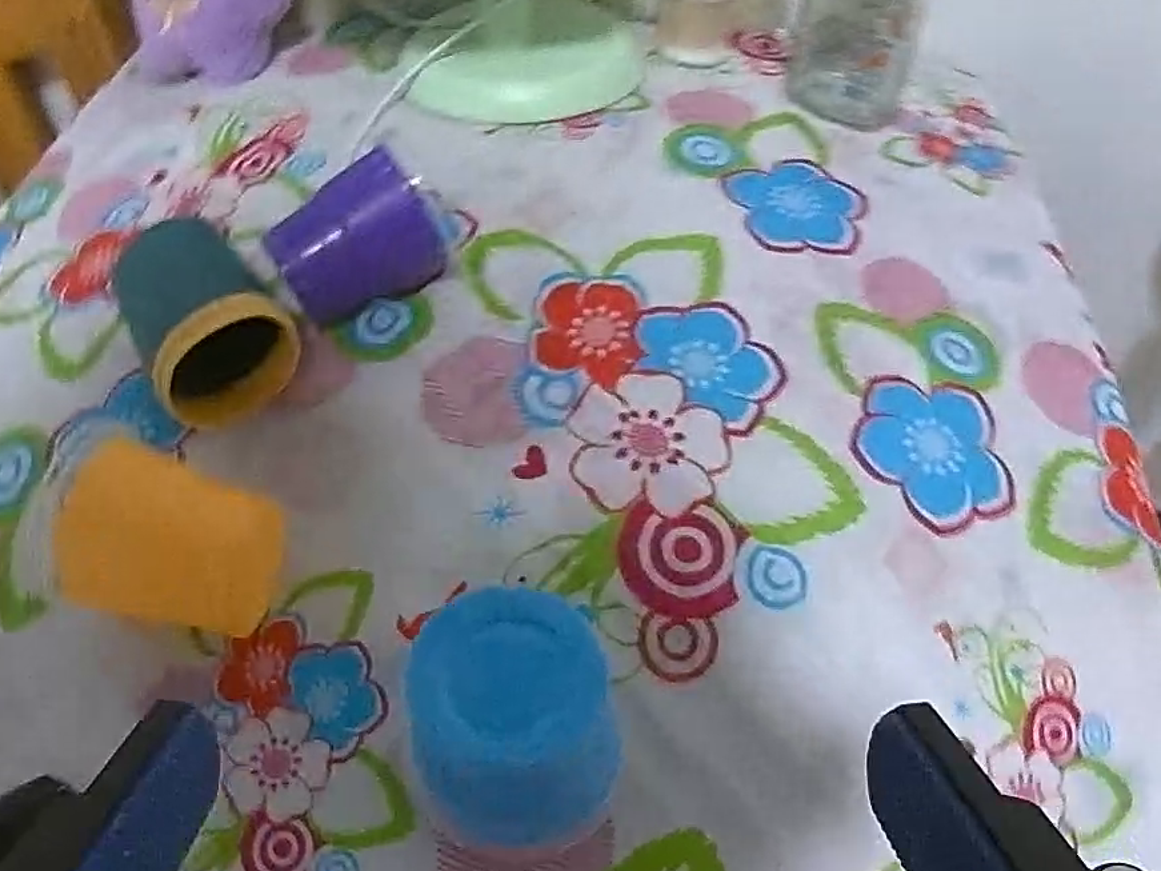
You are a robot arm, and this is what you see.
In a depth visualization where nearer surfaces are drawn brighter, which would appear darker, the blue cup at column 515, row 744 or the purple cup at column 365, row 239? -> The purple cup.
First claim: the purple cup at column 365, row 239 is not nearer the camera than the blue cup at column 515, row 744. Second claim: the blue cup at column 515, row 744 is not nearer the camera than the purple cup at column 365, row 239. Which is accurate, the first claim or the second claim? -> The first claim.
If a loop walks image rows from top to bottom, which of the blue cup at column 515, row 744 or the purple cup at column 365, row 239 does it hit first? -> The purple cup.
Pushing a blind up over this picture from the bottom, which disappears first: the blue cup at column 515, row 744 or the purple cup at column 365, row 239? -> The blue cup.
